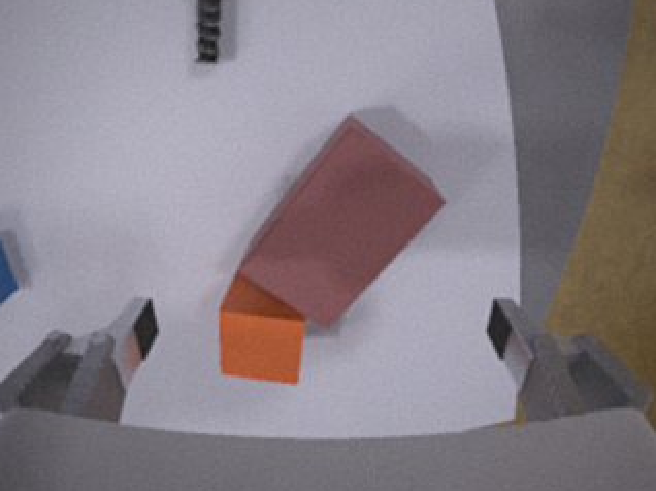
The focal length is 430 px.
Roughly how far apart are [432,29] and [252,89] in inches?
3.26

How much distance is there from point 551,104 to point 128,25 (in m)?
0.201

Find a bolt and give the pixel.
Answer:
(209,1)

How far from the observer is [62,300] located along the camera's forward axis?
0.234 m

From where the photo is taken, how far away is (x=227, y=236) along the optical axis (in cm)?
21.1

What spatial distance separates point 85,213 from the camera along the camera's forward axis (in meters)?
0.208

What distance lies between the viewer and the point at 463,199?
0.652ft

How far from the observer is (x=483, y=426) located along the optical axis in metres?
0.265

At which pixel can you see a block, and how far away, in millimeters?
[341,223], 167 millimeters

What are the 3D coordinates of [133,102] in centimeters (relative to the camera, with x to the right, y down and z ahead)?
(-9.3, -6.8, 18.3)

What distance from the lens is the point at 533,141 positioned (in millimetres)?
185

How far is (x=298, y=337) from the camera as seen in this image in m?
0.189

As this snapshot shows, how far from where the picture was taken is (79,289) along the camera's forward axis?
229 mm

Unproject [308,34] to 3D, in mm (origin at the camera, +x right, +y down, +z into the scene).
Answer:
(-8, -90, 170)
